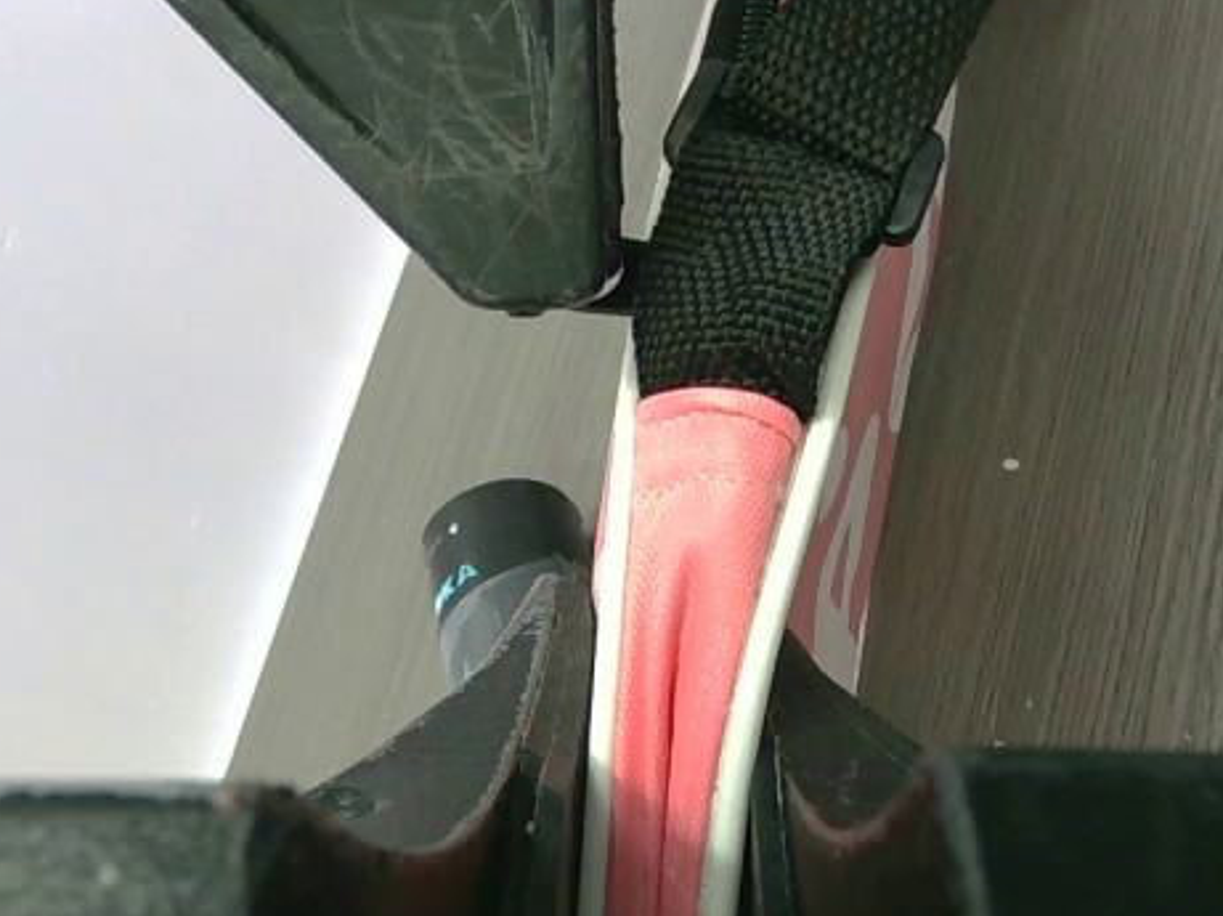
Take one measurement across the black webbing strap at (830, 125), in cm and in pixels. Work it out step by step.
Actual size ≈ 1.9 cm
Endpoints: (729, 80), (908, 161)
Size in pixels = √((908 - 729)² + (161 - 80)²) = 196 px
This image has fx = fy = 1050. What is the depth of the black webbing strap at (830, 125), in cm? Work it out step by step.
Depth = focal length × actual size / size in pixels = 1050 × 1.9 / 196 = 10.2 cm
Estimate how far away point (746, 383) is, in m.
0.10
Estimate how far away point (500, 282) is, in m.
0.09
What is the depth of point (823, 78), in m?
0.10
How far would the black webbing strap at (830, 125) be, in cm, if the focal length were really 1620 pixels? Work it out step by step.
Depth = focal length × actual size / size in pixels = 1620 × 1.9 / 196 = 15.7 cm
